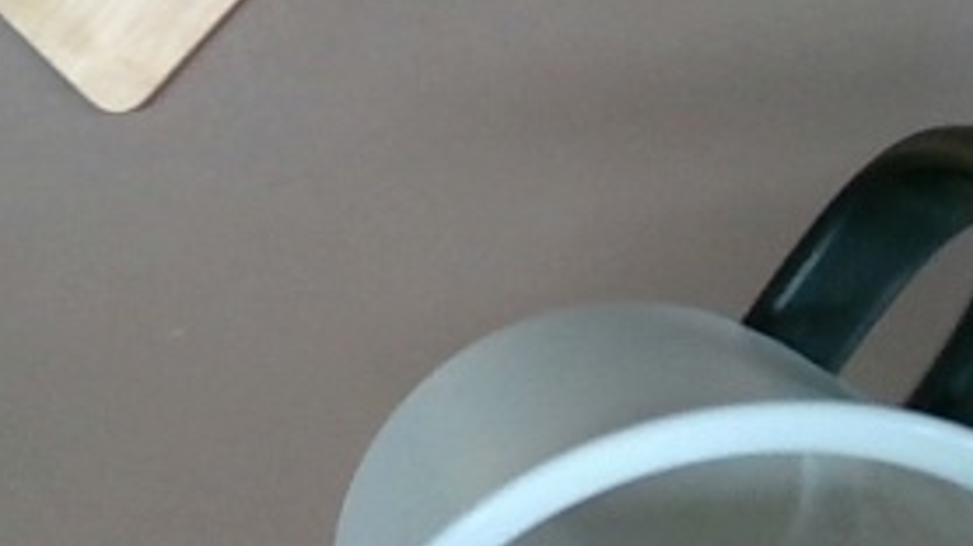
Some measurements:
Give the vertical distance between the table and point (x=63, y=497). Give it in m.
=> ~0.000 m
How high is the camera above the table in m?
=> ~0.540 m
